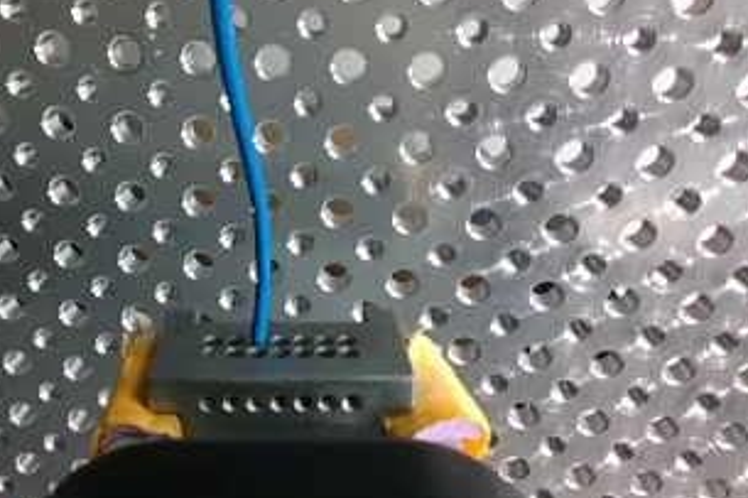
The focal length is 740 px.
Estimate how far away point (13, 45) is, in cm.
20.2
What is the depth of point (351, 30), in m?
0.19
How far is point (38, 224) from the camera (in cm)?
22.3
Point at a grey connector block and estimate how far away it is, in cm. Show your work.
Pixel: (312, 386)
Edge pixels: (150, 375), (410, 375)
Span in the image = 410 − 150 = 260 px
Real span ≈ 4.1 cm
Distance from the camera = focal length × real span / span in the image = 740 × 4.1 / 260 = 11.7 cm
